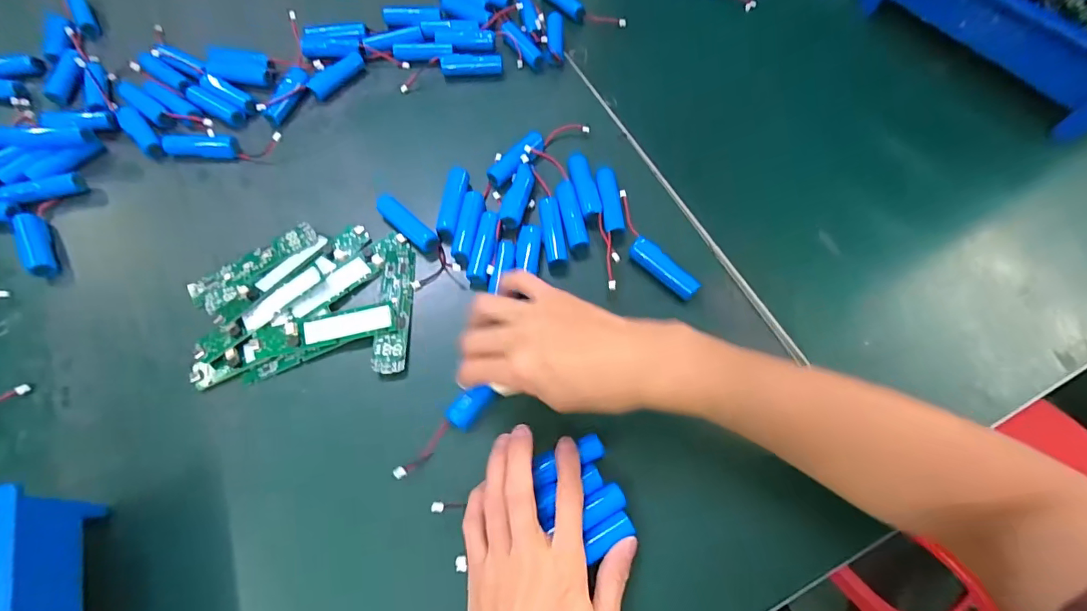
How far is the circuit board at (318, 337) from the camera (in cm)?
39.7
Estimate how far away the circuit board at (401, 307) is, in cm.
41.2
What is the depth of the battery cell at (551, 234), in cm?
44.2
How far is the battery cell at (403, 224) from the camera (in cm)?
43.9
